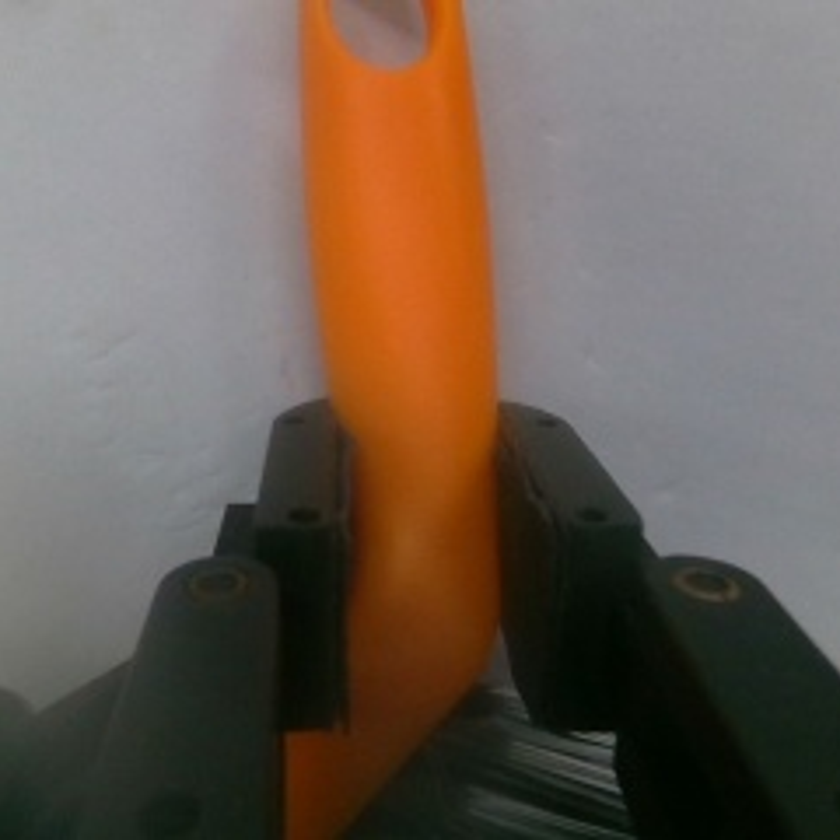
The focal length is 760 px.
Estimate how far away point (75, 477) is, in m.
0.109
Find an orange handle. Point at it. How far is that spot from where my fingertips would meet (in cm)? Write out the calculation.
Where the fingertips would meet: at (405, 462), depth ≈ 11.2 cm
Orange handle: at (393, 183), depth ≈ 8.7 cm
Ahead = object depth − fingertip depth = 8.7 − 11.2 = -2.5 cm
Right of the fingertips ≈ -0.3 cm
Down from the fingertips ≈ -3.3 cm
Straight-line distance = √(ahead² + right² + down²) = √((-2.5)² + (-0.3)² + (-3.3)²) = 4.2 cm
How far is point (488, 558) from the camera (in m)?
0.086
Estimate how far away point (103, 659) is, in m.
0.106
